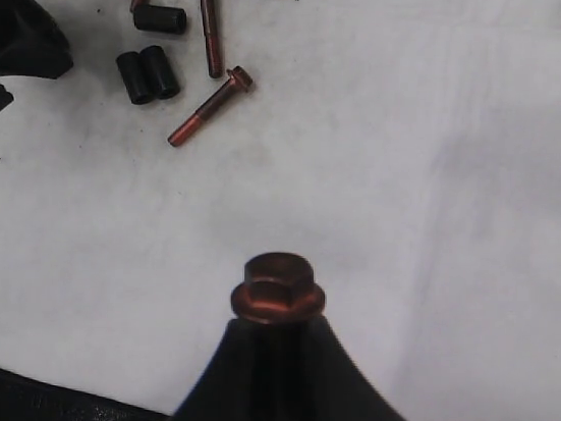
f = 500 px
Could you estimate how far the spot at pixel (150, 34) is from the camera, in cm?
I'd say 36.9 cm.
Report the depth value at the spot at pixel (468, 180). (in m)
Its depth is about 0.329 m.
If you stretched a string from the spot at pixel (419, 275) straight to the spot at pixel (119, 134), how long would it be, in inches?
Best guess: 9.4 in.
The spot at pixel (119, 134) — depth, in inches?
I'd say 14.6 in.
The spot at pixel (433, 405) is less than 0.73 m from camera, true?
Yep.
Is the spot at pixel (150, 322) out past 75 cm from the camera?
Nope.
